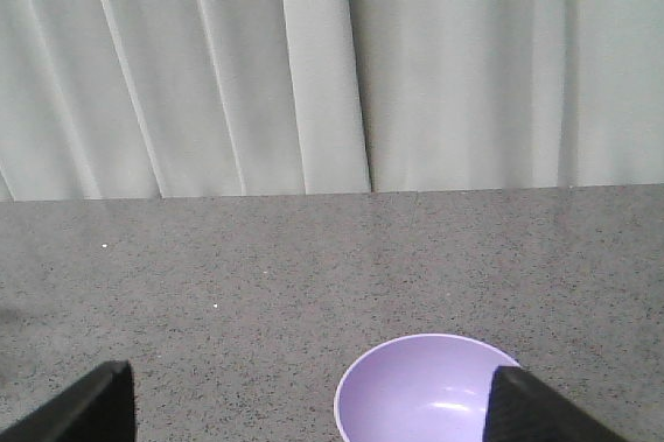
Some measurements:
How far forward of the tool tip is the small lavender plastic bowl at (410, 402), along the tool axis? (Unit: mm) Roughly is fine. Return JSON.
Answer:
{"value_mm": 264}
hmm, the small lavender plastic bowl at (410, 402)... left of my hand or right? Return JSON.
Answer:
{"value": "right"}
